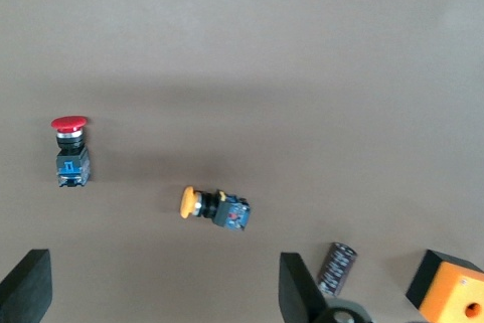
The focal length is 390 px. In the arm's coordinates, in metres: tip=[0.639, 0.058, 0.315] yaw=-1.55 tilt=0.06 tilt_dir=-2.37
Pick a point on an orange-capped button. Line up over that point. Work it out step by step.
Orange-capped button: at (213, 208)
Where the gripper would land: (173, 128)
Gap right in the image ~ 0.048 m
Gap up in the image ~ -0.096 m
Image right, in the arm's axes = (cos(yaw), sin(yaw)) = (cos(-1.55), sin(-1.55)) = (0.021, -1.000)
Image up, in the arm's axes = (-sin(yaw), cos(yaw)) = (1.000, 0.021)
Move = gap right * image right + gap up * image up = 0.048 * (0.021, -1.000) + (-0.096) * (1.000, 0.021) = (-0.095, -0.050) m
New position = tip + move = (0.639, 0.058) + (-0.095, -0.050) = (0.544, 0.008) m
Length of the move = sqrt((-0.095)**2 + (-0.050)**2) = 0.107 m
Lined up already (within 0.02 m)? 0.107 >= 0.02, so no
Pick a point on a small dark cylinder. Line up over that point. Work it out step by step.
Small dark cylinder: at (335, 266)
Where the gripper would land: (173, 128)
Gap right in the image ~ 0.206 m
Gap up in the image ~ -0.182 m
Image right, in the arm's axes = (cos(yaw), sin(yaw)) = (cos(-1.55), sin(-1.55)) = (0.021, -1.000)
Image up, in the arm's axes = (-sin(yaw), cos(yaw)) = (1.000, 0.021)
Move = gap right * image right + gap up * image up = 0.206 * (0.021, -1.000) + (-0.182) * (1.000, 0.021) = (-0.178, -0.210) m
New position = tip + move = (0.639, 0.058) + (-0.178, -0.210) = (0.461, -0.152) m
Length of the move = sqrt((-0.178)**2 + (-0.210)**2) = 0.275 m
Lined up already (within 0.02 m)? 0.275 >= 0.02, so no
